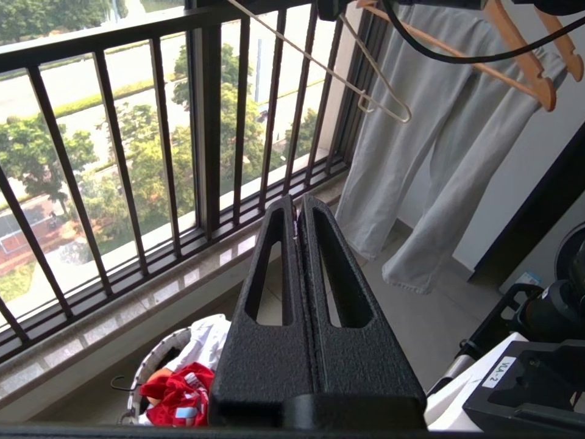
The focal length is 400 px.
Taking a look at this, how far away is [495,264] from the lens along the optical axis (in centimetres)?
183.3

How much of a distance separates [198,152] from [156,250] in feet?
1.282

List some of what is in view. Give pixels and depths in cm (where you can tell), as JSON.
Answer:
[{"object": "white cloth", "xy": [202, 341], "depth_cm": 115.0}, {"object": "laundry basket", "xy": [153, 366]}, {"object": "red garment", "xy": [178, 394], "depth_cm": 96.2}]

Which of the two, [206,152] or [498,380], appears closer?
[498,380]

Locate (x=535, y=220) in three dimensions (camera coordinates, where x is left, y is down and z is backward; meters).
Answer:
(-0.938, 0.004, -1.603)

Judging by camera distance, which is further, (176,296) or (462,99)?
(176,296)

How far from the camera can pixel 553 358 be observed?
334mm

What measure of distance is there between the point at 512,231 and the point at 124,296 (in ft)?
5.003

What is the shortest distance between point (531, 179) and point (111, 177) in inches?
56.49

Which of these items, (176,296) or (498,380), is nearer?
(498,380)

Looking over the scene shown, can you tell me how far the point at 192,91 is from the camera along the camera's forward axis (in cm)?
106.1

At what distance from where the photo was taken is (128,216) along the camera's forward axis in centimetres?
113.7

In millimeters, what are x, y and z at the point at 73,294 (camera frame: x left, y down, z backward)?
(688, 236, -1179)

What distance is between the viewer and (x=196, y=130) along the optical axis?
1142 mm

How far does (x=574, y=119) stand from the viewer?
1.330 m

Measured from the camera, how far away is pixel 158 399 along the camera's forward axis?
1014mm

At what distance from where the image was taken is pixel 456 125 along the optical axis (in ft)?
3.022

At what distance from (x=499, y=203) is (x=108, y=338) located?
5.003ft
